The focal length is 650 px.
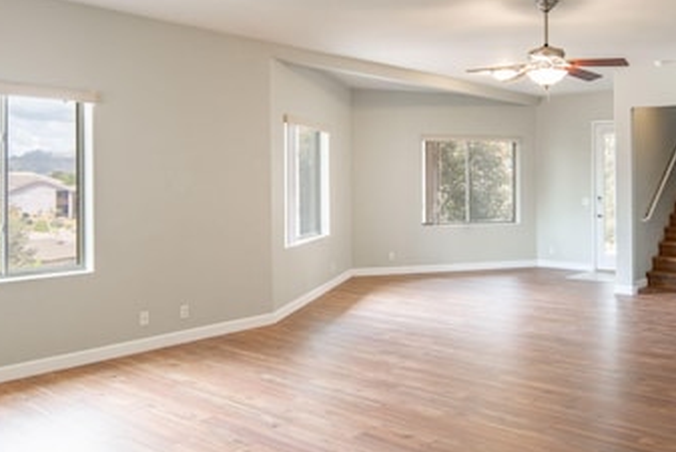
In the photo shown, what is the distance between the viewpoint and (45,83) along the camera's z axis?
5149 mm

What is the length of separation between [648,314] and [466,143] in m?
4.28

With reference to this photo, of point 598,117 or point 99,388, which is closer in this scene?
point 99,388

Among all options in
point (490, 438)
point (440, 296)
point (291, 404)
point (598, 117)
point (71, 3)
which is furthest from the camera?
point (598, 117)

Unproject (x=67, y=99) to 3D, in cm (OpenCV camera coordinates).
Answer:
(-206, -99, 524)

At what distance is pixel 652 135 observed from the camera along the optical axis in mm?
8334

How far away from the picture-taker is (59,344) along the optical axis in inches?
211

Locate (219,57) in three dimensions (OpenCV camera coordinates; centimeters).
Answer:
(-108, -158, 614)

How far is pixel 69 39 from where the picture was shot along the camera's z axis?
5.25m

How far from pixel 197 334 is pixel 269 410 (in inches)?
83.8

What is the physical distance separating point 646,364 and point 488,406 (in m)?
1.63

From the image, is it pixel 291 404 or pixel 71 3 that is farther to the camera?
pixel 71 3

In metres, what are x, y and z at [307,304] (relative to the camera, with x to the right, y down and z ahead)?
(-0.32, 0.89, 7.68)

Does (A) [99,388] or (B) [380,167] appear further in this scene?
(B) [380,167]

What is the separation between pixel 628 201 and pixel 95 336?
20.1 feet

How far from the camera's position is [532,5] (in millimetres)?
4802

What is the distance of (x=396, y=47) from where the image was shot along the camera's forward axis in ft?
21.7

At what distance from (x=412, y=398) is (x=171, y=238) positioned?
2.72 m

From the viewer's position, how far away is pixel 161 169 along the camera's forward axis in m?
5.83

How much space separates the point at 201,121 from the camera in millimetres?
6050

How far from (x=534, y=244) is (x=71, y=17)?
764 cm

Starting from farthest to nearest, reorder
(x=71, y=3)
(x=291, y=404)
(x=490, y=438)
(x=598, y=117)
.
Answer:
1. (x=598, y=117)
2. (x=71, y=3)
3. (x=291, y=404)
4. (x=490, y=438)

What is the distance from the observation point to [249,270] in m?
6.51
